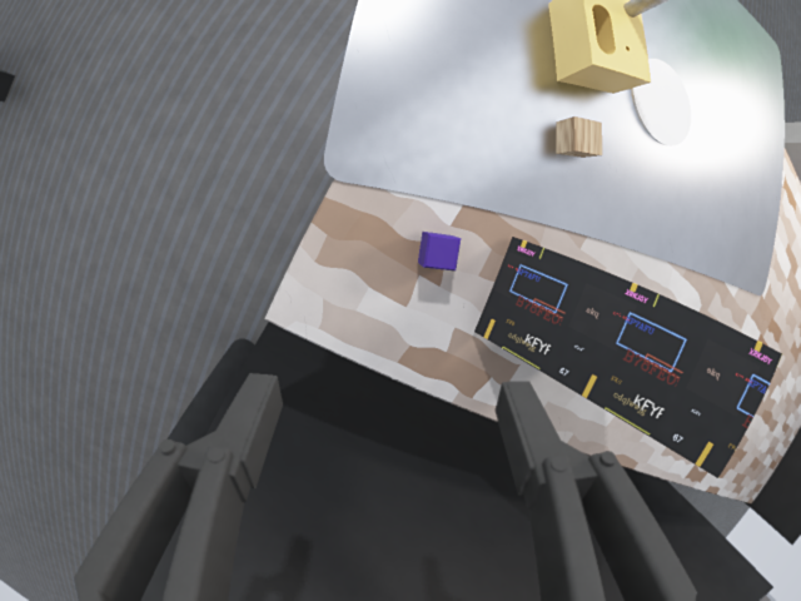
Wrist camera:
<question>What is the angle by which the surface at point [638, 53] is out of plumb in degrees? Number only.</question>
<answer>90</answer>
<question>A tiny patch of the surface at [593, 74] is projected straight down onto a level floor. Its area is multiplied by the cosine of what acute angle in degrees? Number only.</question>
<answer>90</answer>
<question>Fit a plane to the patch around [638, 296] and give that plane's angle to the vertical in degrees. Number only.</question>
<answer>31</answer>
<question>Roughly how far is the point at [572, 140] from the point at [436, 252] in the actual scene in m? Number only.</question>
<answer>0.147</answer>
